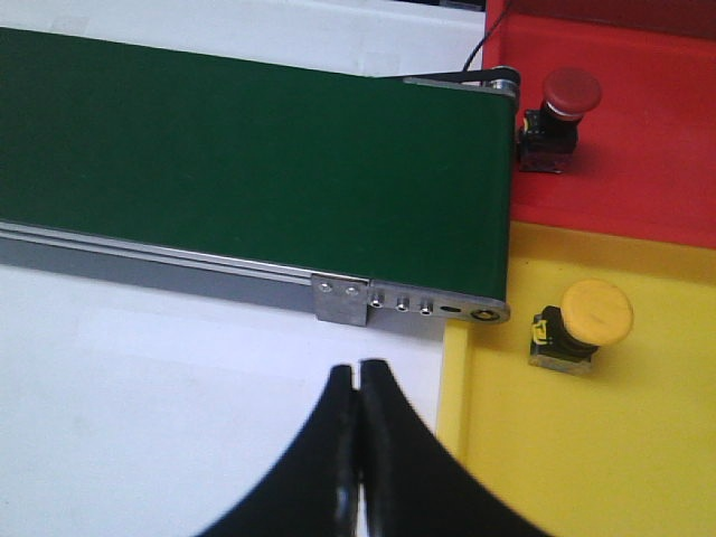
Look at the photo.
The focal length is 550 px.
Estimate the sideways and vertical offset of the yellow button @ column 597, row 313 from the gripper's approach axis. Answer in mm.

126 millimeters right, 62 millimeters down.

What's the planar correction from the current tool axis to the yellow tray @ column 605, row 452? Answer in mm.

147 millimeters right, 157 millimeters down.

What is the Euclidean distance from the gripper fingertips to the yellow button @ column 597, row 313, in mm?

220 millimeters.

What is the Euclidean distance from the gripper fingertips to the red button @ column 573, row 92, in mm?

315 millimeters.

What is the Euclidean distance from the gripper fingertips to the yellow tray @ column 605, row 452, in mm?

277 millimeters.

